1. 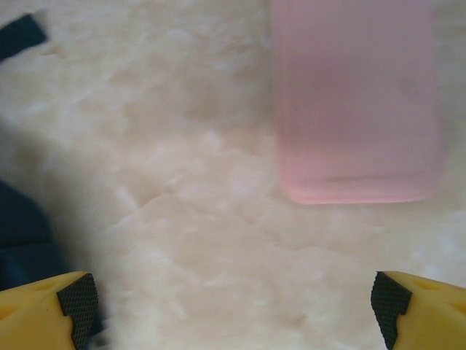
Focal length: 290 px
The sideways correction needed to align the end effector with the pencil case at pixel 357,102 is 84 millimetres to the right.
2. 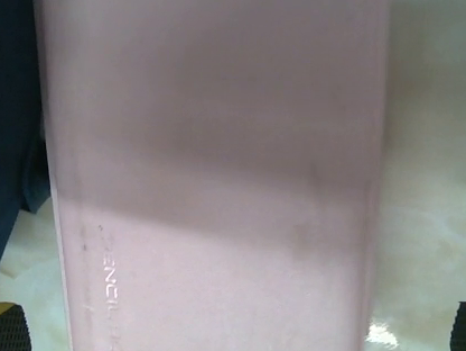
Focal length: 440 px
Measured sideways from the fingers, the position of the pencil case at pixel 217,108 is 7 millimetres to the left.
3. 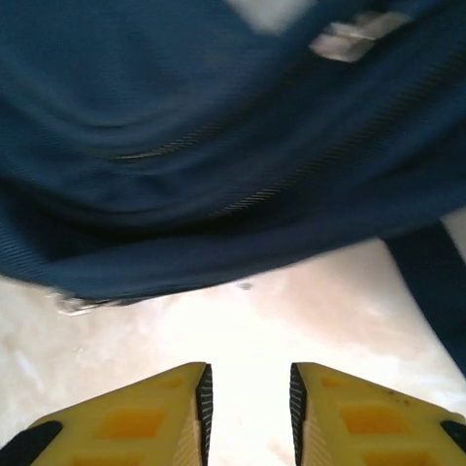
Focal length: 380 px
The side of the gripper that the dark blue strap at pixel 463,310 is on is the right.
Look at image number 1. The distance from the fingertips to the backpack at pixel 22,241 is 171 millimetres.
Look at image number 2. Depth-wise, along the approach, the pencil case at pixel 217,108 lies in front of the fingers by 54 millimetres.
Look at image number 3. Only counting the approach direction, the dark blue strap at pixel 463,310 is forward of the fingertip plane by 53 millimetres.
